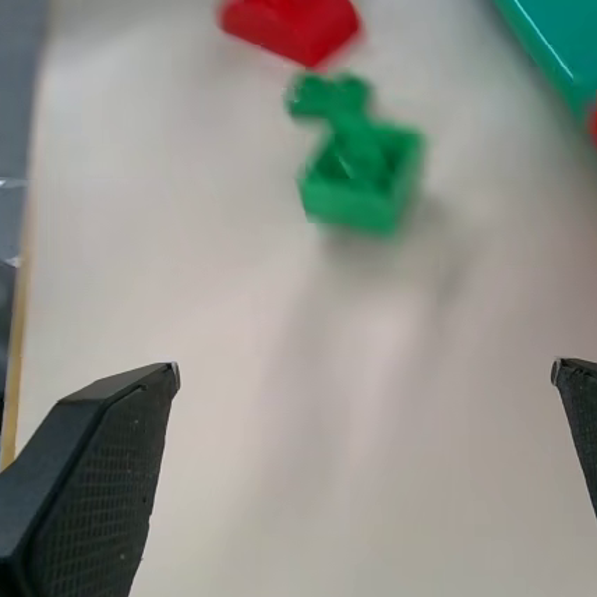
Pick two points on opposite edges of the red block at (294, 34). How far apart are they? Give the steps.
Physical size ≈ 5.7 cm
Opposite edges: (230, 34), (354, 34)
Size in pixels = 354 − 230 = 124 px
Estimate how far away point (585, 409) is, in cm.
9.2
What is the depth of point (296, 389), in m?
0.160
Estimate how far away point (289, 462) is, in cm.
14.9
